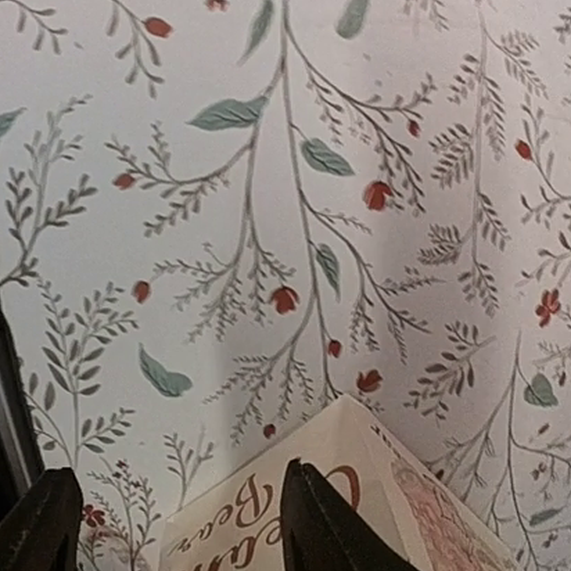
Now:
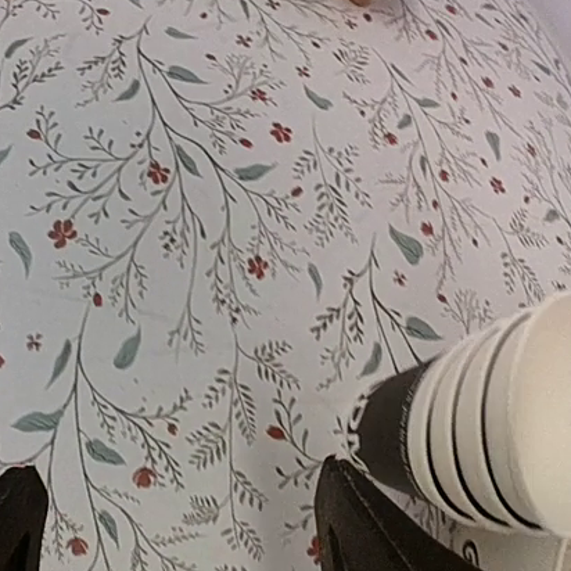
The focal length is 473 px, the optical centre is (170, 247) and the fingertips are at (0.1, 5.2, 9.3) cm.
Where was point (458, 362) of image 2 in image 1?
out of view
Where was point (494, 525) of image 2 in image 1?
out of view
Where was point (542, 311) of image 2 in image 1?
out of view
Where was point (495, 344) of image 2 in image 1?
out of view
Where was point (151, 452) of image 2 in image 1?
[388, 159]
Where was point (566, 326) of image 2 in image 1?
out of view
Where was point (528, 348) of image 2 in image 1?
out of view
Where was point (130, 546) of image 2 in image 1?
[353, 295]
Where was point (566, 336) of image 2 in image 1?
out of view
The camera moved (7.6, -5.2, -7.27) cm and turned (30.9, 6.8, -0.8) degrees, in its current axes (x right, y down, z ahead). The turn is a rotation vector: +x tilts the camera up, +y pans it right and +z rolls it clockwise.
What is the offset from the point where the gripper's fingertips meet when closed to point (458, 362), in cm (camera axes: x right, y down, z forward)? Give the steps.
In image 1: out of view, so can't triangulate
Estimated depth: about 15.7 cm
Right of the camera: about 11.2 cm
Down from the camera: about 4.5 cm
Offset = (right, down, depth) - fingertips = (11.2, 4.5, 15.7) - (0.1, 5.2, 9.3) = (11.1, -0.7, 6.4) cm
Between the fingers? no
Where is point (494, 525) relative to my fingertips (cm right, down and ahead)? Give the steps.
In image 1: out of view, so can't triangulate
Estimated depth: about 12.7 cm
Right of the camera: about 12.1 cm
Down from the camera: about 10.4 cm
Offset = (right, down, depth) - fingertips = (12.1, 10.4, 12.7) - (0.1, 5.2, 9.3) = (12.0, 5.2, 3.4) cm
Between the fingers? no
